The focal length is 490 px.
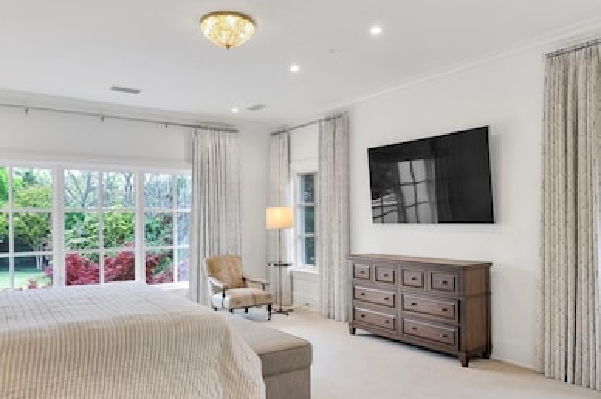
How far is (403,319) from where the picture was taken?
499 cm

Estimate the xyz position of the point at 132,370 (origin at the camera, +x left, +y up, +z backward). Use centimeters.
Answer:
(93, -95, -264)

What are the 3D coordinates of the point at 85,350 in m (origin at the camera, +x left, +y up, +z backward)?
(1.14, -0.81, -2.54)

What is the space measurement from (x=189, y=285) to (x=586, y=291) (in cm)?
488

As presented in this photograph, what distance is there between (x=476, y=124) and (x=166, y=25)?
120 inches

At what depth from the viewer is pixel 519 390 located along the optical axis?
149 inches

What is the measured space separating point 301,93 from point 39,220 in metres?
3.58

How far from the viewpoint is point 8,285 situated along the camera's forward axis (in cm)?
565

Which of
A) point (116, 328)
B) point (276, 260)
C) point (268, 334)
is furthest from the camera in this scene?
point (276, 260)

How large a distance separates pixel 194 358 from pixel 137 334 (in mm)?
367

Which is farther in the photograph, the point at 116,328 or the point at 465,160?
the point at 465,160

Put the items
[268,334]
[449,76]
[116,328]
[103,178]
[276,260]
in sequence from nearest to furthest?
1. [116,328]
2. [268,334]
3. [449,76]
4. [103,178]
5. [276,260]

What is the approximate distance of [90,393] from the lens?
2496mm

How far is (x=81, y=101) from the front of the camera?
241 inches

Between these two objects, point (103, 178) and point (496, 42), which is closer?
point (496, 42)

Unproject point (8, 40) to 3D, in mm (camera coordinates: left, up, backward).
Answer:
(2456, 1329, -4081)

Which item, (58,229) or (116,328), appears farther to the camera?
(58,229)

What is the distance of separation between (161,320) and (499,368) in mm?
3106

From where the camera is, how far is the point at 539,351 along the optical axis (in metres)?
4.16

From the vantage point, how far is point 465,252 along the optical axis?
4.96 meters

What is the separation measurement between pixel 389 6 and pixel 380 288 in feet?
9.58

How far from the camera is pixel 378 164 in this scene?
584cm

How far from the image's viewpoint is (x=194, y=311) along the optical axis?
302cm
